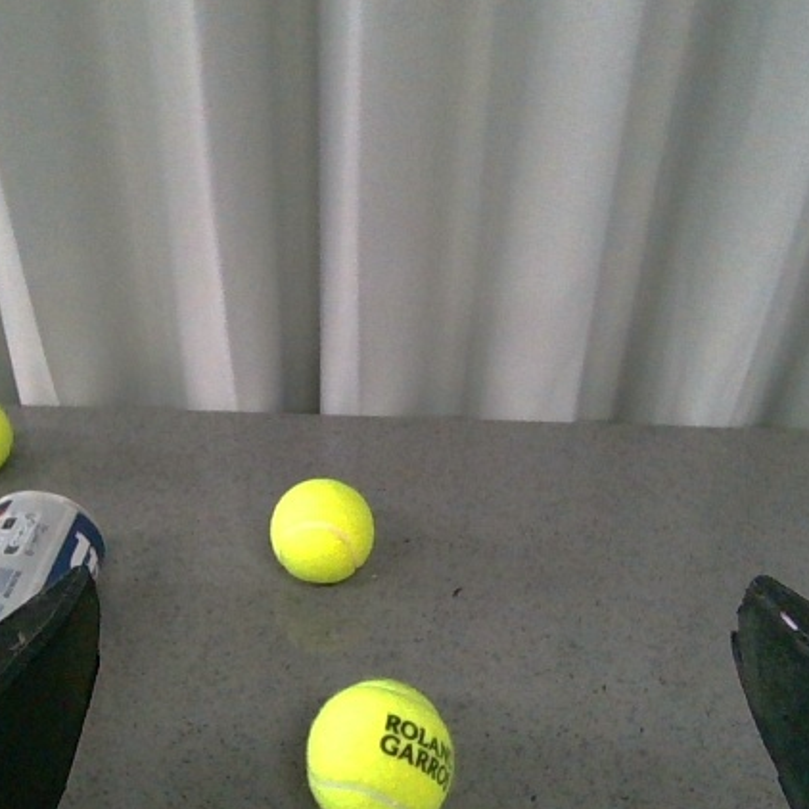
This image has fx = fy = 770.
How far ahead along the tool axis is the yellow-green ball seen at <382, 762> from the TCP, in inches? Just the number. 5.1
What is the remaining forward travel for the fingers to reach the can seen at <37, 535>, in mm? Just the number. 271
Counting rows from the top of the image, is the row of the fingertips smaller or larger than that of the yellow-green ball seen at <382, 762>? smaller
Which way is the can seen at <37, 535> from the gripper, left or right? left
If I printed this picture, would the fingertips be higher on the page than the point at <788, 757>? yes
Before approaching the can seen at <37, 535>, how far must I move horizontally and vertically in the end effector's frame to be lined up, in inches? left: 7.3; down: 8.2
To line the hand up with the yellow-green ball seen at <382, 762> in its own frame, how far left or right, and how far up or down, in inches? right: 0.3; down: 8.5
